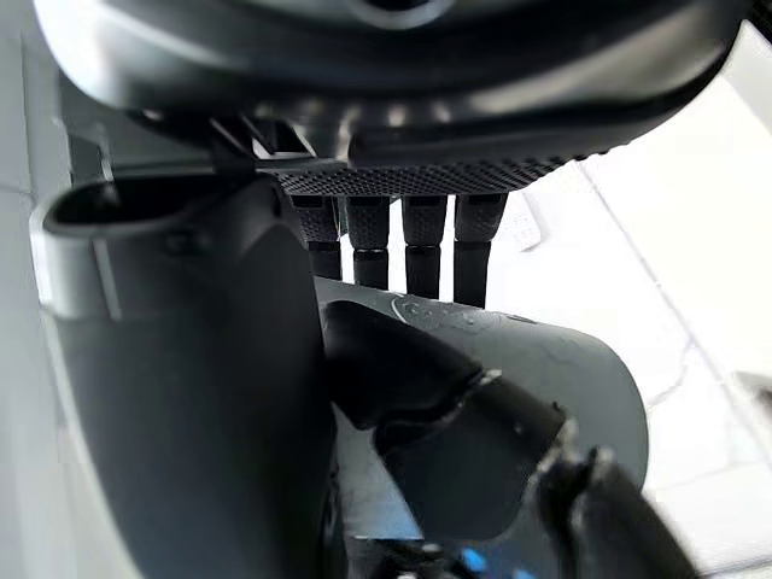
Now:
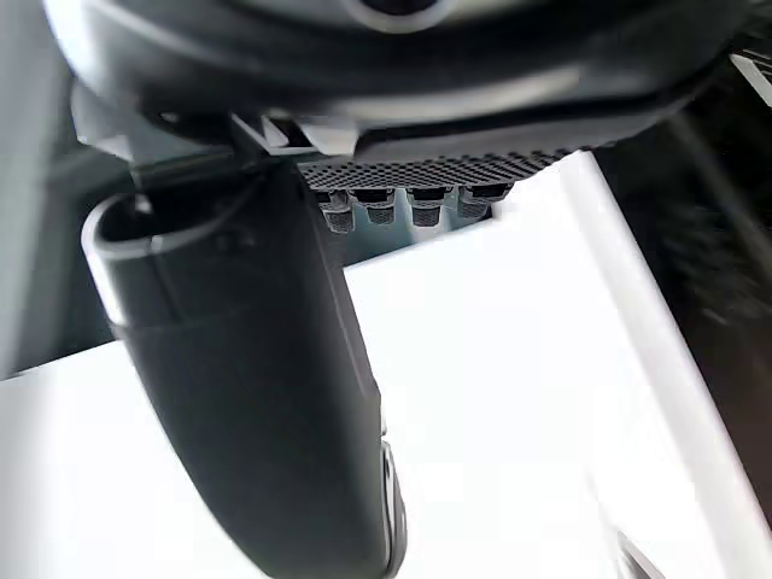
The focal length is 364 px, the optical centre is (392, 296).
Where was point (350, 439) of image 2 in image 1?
on the gripper
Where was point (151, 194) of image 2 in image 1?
on the gripper
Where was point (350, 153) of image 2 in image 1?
on the gripper
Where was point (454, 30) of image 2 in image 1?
on the gripper
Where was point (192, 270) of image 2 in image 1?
on the gripper
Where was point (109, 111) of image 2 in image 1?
on the gripper
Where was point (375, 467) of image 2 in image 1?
on the gripper
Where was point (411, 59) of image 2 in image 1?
on the gripper
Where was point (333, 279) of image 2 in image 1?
on the gripper
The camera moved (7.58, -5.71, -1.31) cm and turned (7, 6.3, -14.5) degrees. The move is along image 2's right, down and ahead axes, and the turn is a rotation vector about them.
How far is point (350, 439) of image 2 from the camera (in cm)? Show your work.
Same point in image 1: it moves with the camera, so can't triangulate
Estimated depth ≈ 6.5 cm
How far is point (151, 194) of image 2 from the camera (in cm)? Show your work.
Same point in image 1: it moves with the camera, so can't triangulate
Estimated depth ≈ 4.9 cm
